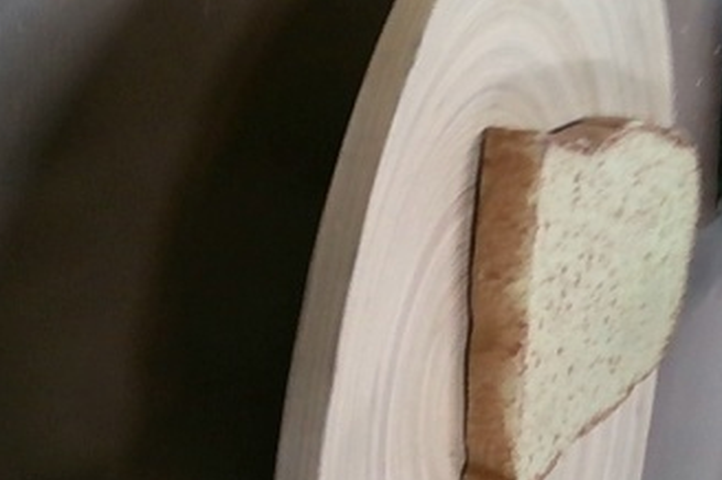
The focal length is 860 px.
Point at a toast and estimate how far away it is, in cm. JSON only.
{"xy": [575, 293], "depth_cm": 25.8}
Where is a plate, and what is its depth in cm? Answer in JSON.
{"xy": [388, 450], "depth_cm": 21.0}
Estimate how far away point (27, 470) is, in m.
0.16
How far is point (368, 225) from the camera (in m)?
0.14
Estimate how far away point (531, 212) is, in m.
0.23
